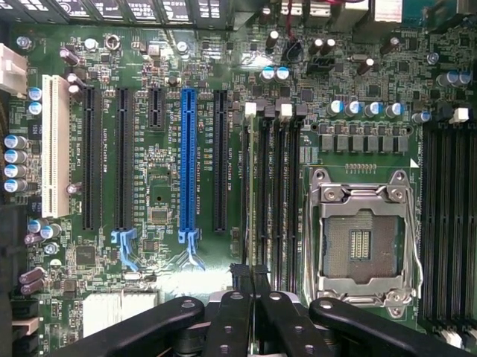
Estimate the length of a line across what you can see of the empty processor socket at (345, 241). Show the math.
True size ≈ 7.7 cm
Opposite edges: (304, 240), (415, 244)
Apparent size = √((415 - 304)² + (244 - 240)²) = 111 px
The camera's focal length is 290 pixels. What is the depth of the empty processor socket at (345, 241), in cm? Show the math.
Distance = focal length · true size / apparent size = 290 · 7.7 / 111 = 20.1 cm
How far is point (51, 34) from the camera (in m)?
0.186
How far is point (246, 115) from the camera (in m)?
0.179
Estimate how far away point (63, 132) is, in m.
0.182
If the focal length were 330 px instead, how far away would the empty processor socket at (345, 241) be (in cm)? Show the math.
Distance = focal length · true size / apparent size = 330 · 7.7 / 111 = 22.9 cm
